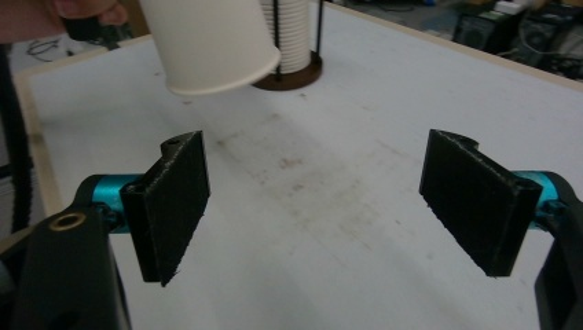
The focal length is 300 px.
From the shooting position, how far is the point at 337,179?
0.844 ft

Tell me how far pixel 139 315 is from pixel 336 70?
34.2cm

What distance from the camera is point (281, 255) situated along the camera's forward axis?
0.684ft

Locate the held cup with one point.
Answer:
(209, 46)

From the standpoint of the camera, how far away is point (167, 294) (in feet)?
0.63

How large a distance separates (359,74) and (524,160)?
0.671 feet

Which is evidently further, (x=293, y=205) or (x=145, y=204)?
(x=293, y=205)

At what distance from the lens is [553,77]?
1.200 feet

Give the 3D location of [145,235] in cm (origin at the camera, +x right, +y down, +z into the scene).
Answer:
(-3.6, 1.7, 7.2)

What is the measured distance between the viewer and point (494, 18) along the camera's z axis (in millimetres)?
1260

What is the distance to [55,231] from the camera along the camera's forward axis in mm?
63

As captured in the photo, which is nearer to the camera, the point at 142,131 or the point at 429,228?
the point at 429,228

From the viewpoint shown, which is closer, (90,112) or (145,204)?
(145,204)

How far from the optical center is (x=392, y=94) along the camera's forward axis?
35.2 centimetres

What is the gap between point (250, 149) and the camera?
0.29 m

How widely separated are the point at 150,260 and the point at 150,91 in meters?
0.36

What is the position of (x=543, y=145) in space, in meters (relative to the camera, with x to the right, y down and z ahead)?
(0.238, -0.018, 0.279)

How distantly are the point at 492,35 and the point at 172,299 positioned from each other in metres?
1.60
